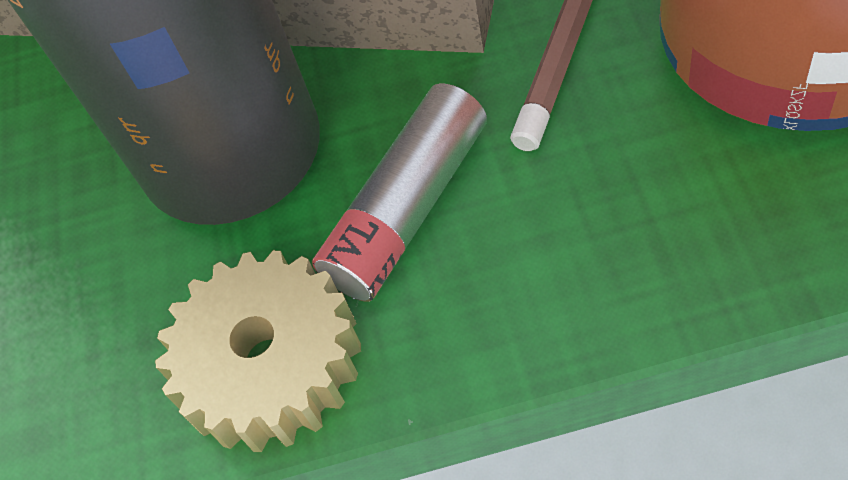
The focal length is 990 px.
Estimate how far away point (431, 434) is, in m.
0.271
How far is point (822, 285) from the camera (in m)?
0.274
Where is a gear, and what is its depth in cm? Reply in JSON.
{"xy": [272, 377], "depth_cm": 26.9}
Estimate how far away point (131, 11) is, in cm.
23.3
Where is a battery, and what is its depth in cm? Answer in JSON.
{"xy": [401, 192], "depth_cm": 28.9}
